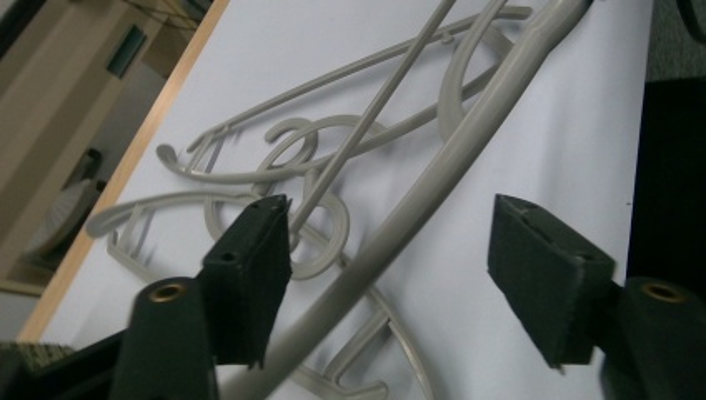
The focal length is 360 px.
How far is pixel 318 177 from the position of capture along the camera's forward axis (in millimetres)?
266

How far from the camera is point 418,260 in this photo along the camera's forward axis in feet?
0.75

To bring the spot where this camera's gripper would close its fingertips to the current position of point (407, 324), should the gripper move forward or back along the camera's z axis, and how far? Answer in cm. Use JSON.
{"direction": "forward", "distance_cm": 10.3}

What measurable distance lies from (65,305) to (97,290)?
0.170 feet

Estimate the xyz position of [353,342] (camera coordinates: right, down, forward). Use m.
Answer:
(0.000, 0.084, 0.212)

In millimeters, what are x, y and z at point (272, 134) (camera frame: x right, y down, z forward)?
(-78, -63, 345)

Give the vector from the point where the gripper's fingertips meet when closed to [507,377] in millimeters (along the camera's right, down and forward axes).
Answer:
(68, 83, 68)

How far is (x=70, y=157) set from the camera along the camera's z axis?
1.25 metres

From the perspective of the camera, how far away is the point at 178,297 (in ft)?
0.21

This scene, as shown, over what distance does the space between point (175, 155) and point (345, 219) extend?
0.27 meters

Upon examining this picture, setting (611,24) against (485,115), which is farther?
(611,24)

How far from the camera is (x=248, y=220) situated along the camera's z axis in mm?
86

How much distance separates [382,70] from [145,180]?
0.998 feet

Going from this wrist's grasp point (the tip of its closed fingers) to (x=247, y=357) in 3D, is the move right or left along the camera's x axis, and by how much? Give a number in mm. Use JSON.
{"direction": "left", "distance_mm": 31}

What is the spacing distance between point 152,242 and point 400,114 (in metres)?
0.28

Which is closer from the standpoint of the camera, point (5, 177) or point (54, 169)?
point (5, 177)

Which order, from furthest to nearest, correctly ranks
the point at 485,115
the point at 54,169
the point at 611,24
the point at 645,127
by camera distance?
the point at 54,169 → the point at 611,24 → the point at 645,127 → the point at 485,115

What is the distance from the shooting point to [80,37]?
4.051 feet

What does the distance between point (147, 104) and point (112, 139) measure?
27.4cm

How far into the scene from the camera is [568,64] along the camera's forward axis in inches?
9.38

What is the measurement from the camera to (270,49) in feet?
1.38

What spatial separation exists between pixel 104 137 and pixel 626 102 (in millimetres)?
2372

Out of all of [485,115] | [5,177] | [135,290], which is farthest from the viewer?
[5,177]

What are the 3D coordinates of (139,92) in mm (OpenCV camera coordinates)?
(-1212, -605, 2025)

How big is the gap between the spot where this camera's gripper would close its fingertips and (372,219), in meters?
0.15

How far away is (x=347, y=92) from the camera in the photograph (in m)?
0.33

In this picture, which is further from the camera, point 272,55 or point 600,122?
point 272,55
